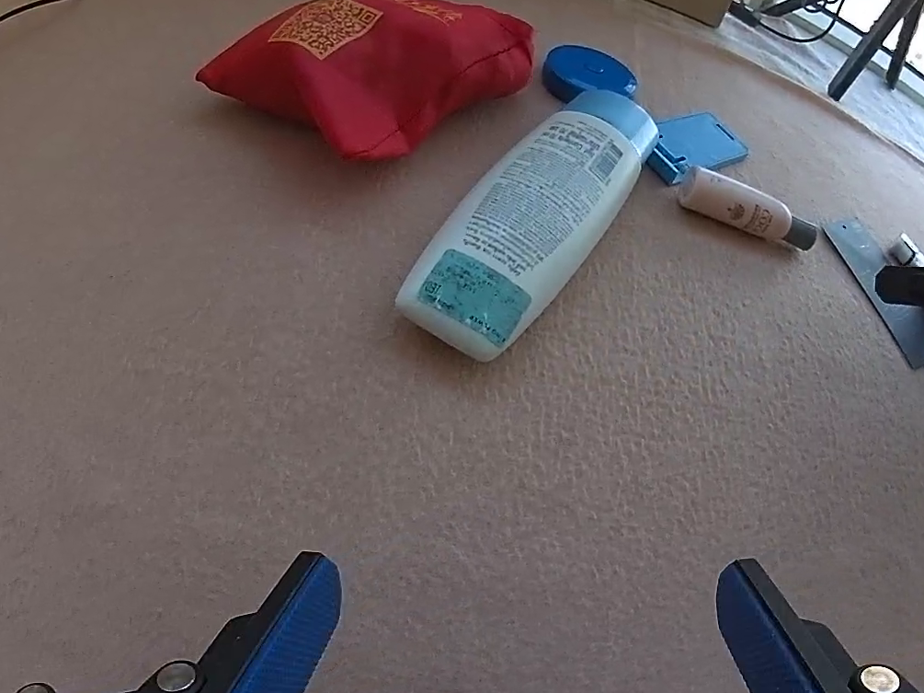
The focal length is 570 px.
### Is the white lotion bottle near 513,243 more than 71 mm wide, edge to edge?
no

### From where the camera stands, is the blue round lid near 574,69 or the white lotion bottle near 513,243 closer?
the white lotion bottle

